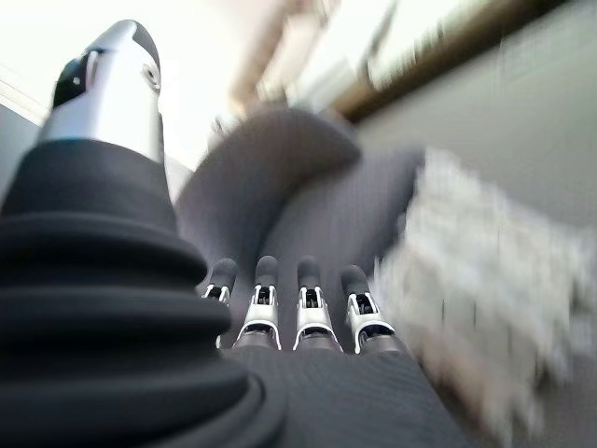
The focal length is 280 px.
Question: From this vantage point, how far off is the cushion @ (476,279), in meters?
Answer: 0.545 meters

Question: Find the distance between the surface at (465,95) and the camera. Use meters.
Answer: 1.175 meters

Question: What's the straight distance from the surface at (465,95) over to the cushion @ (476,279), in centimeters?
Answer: 100.8 centimeters

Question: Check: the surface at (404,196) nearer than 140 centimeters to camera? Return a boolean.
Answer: true

